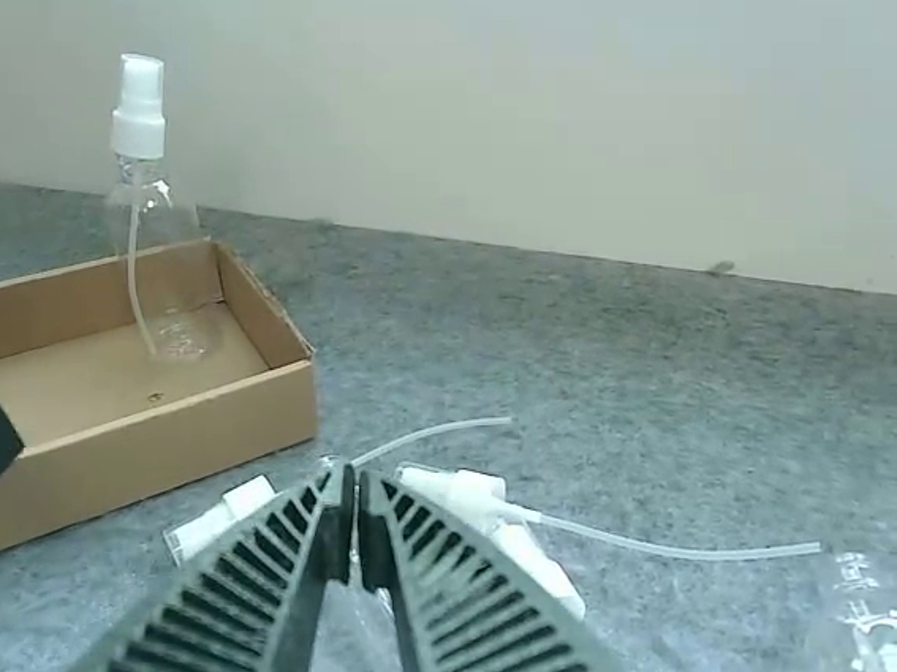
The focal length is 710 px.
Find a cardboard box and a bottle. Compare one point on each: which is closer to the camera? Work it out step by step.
Cardboard box: pixel (117, 426), depth ≈ 26.6 cm
Bottle: pixel (146, 215), depth ≈ 33.7 cm
Depths: 26.6 < 33.7
Answer: cardboard box
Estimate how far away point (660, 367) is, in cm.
35.7
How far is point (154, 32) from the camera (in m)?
0.493
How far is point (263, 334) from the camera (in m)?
0.359
